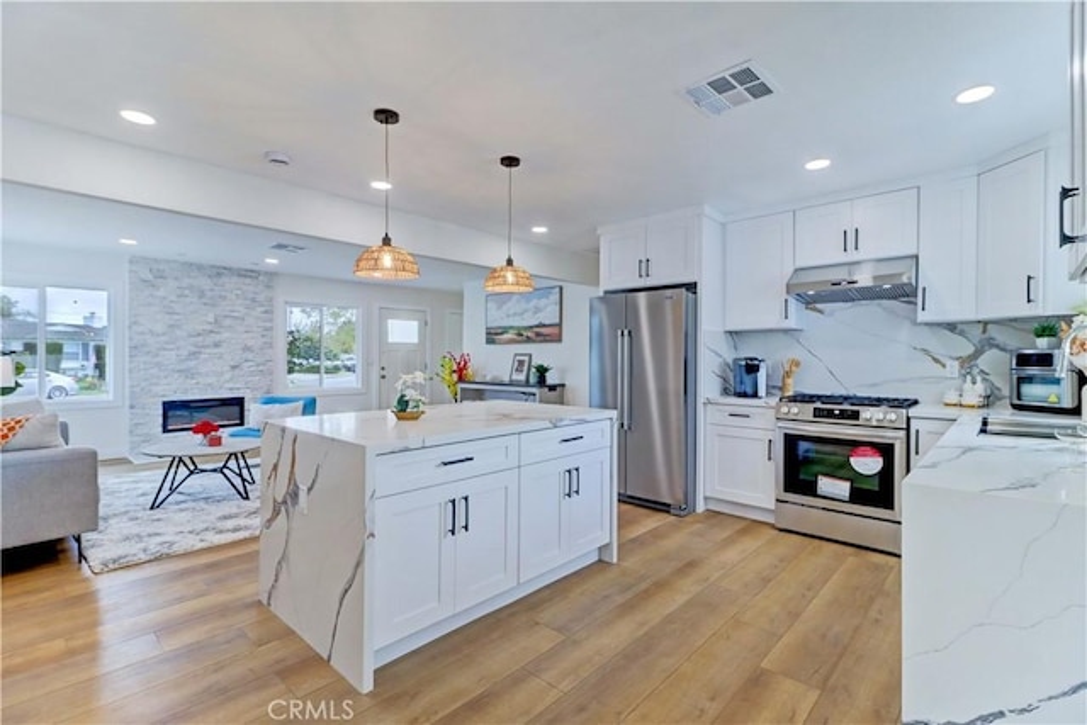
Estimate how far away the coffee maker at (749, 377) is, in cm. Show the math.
Endpoints: (749, 356), (749, 397)
True span: about 34.7 cm
Span in pixels = 397 - 356 = 41 px
Focal length: about 510 px
Distance from the camera = focal length * true span / span in pixels = 510 * 34.7 / 41 = 431.6 cm
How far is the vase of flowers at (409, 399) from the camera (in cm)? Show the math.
Endpoints: (413, 372), (408, 420)
True span: about 25.6 cm
Span in pixels = sqrt((413 - 408)^2 + (420 - 372)^2) = 48 px
Distance from the camera = focal length * true span / span in pixels = 510 * 25.6 / 48 = 272.0 cm
